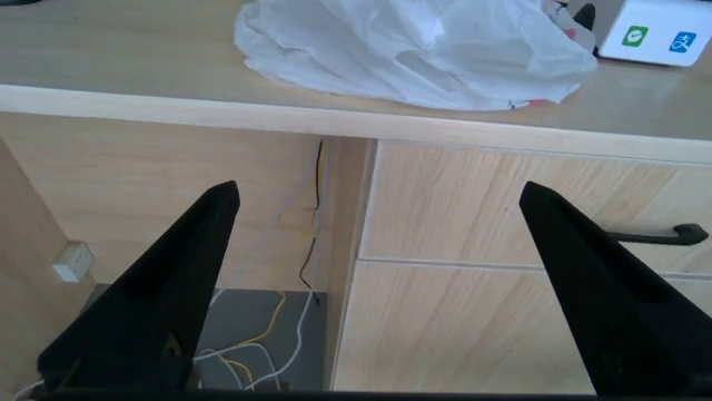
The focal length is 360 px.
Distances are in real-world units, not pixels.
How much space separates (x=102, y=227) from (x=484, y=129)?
41.39 inches

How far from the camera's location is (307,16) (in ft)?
0.802

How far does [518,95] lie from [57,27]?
37.5 cm

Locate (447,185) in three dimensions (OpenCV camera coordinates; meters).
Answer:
(0.078, -0.020, 0.295)

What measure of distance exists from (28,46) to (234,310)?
950 mm

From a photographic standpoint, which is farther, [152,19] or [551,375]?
[551,375]

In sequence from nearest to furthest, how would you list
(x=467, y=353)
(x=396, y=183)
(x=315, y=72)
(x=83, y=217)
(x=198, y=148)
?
1. (x=315, y=72)
2. (x=396, y=183)
3. (x=467, y=353)
4. (x=198, y=148)
5. (x=83, y=217)

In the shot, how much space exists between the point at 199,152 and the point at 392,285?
615 mm

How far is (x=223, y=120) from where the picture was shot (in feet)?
0.797

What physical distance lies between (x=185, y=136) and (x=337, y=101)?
2.118 feet

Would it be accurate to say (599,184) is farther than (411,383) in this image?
No

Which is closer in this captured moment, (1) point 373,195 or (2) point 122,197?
(1) point 373,195

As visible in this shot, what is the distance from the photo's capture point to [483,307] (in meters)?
0.409

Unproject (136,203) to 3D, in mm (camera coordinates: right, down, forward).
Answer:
(-551, -17, 907)

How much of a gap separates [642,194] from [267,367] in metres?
0.979

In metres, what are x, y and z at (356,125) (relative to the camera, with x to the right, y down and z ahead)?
(0.003, -0.058, 0.247)

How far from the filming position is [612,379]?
0.082 m

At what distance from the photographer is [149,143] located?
30.84 inches

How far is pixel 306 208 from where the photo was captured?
92.4cm

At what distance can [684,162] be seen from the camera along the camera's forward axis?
280mm

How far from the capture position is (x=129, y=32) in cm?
30.1

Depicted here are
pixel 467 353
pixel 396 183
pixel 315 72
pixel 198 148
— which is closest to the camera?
pixel 315 72

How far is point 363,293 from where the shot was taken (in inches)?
14.84
